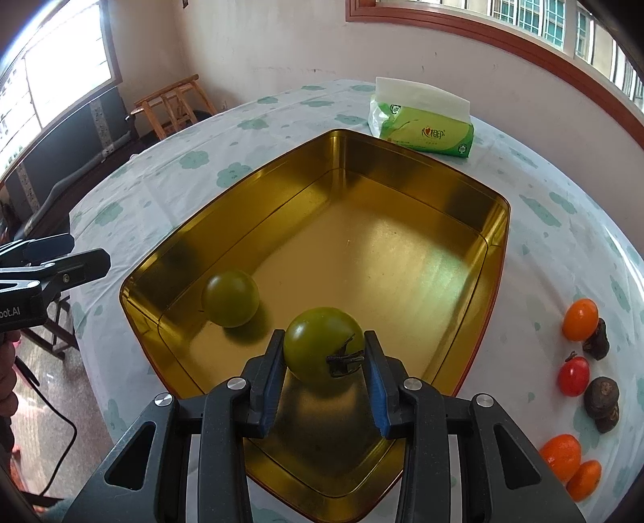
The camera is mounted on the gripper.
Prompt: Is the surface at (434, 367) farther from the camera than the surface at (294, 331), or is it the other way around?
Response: Depth comparison of the surface at (434, 367) and the surface at (294, 331): the farther is the surface at (434, 367).

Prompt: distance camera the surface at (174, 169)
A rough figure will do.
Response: Judging by eye, the surface at (174, 169) is 28 centimeters from the camera.

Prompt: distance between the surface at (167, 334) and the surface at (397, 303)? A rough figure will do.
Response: Measured point to point, the surface at (167, 334) and the surface at (397, 303) are 16 centimeters apart.

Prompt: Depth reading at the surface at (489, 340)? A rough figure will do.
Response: From where the picture was taken, the surface at (489, 340) is about 14 centimeters away.

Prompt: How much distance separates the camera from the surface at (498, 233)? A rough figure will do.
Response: The surface at (498, 233) has a depth from the camera of 16 centimeters.

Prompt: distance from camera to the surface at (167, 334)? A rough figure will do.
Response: The distance from the camera to the surface at (167, 334) is 15 centimeters.

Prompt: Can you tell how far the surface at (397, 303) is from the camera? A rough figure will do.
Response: From where the picture was taken, the surface at (397, 303) is about 16 centimeters away.

